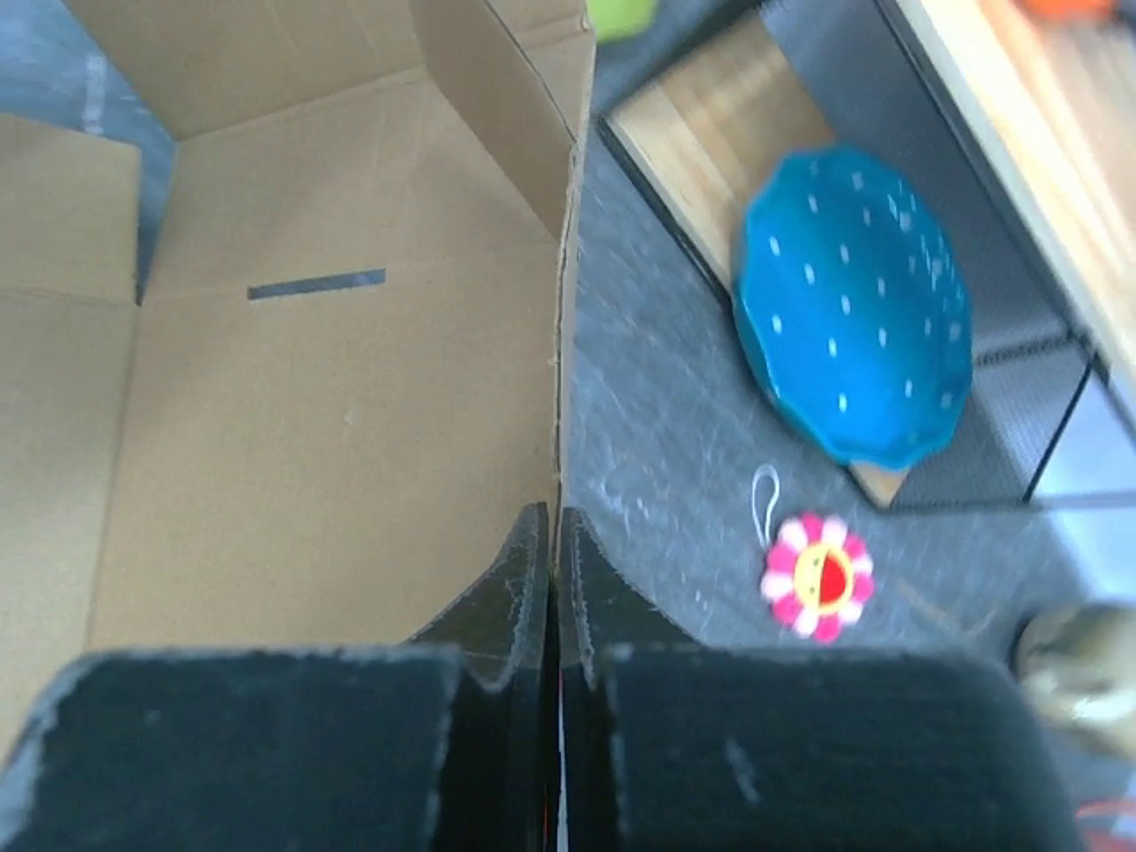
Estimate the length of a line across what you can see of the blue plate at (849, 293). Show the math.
Physical span ~ 19.4 cm
Edges: (792, 155), (909, 465)
Apparent span = sqrt((909 - 792)**2 + (465 - 155)**2) = 331 px
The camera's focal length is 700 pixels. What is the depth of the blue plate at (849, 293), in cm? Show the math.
Distance from the camera = focal length * physical span / apparent span = 700 * 19.4 / 331 = 41.0 cm
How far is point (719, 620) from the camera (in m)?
0.374
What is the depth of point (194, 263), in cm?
23.5
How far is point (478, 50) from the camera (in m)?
0.163
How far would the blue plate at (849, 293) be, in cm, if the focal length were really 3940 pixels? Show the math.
Distance from the camera = focal length * physical span / apparent span = 3940 * 19.4 / 331 = 230.9 cm
